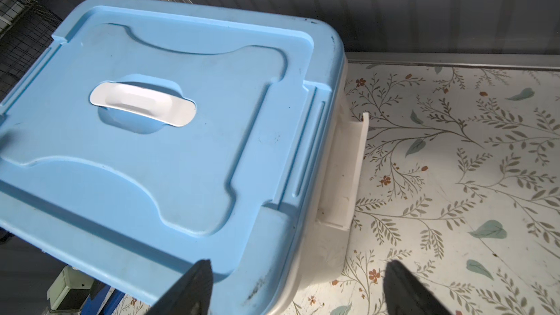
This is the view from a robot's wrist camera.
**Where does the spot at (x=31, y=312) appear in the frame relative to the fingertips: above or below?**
The spot at (x=31, y=312) appears below the fingertips in the frame.

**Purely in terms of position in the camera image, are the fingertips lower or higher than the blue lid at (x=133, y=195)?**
In the camera image, the fingertips appear lower than the blue lid at (x=133, y=195).

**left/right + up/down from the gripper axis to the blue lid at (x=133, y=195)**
Go 124 mm left and 24 mm down.

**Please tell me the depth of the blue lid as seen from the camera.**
I'd say 173 mm.

